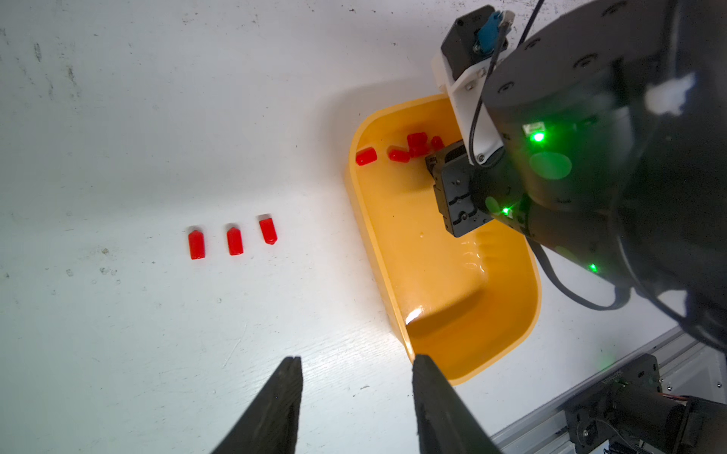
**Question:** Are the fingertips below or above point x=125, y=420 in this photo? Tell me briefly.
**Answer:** The fingertips appear above point x=125, y=420 in the photo.

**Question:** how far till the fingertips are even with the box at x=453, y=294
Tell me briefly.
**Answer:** That'd be 17.5 cm.

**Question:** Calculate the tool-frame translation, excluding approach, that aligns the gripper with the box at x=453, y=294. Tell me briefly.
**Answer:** Shift 11.2 cm right and 12.1 cm down.

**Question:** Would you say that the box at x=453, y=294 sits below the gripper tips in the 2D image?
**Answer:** No.

